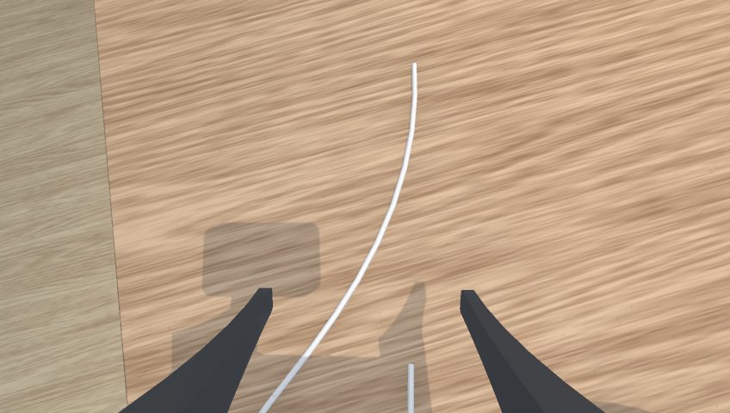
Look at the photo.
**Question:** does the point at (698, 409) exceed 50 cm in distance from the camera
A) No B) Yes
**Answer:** A) No

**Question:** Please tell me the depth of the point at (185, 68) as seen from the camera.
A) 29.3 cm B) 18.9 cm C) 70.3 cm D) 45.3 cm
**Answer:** A) 29.3 cm

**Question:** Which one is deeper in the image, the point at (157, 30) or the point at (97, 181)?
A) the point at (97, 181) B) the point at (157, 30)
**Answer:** A) the point at (97, 181)

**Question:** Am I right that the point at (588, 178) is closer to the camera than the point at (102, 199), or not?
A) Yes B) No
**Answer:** A) Yes

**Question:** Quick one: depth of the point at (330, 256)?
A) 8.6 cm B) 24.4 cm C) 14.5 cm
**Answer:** B) 24.4 cm

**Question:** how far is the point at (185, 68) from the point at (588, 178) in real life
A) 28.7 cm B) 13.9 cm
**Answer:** A) 28.7 cm

